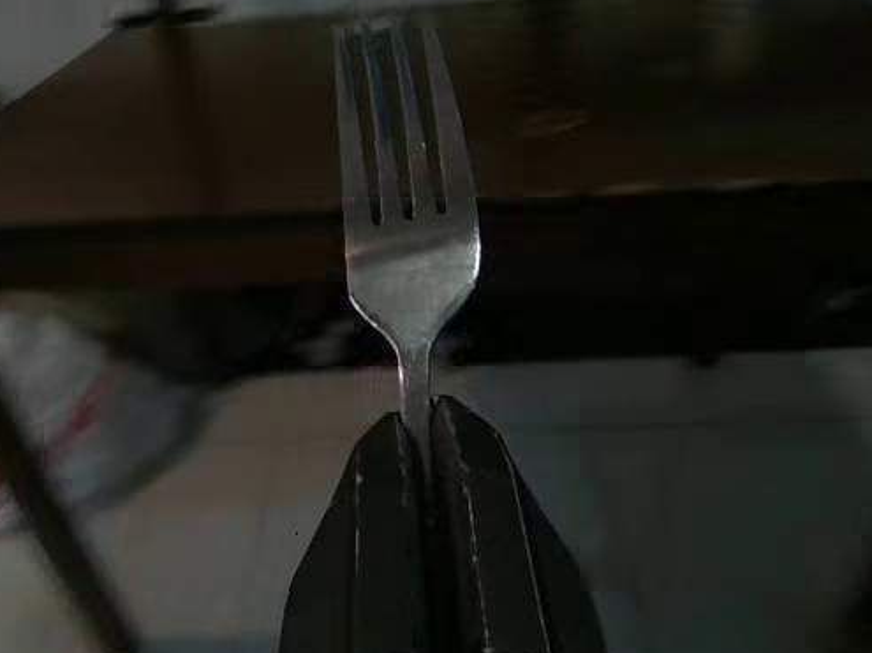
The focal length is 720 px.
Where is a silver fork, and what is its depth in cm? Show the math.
Pixel: (411, 254)
Edges: (346, 246), (478, 238)
Span in the image = √((478 − 346)² + (246 − 238)²) = 132 px
True span ≈ 2.2 cm
Distance = focal length × true span / span in the image = 720 × 2.2 / 132 = 12.0 cm
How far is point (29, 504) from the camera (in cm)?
79.7
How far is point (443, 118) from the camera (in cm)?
13.6
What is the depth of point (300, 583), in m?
0.081
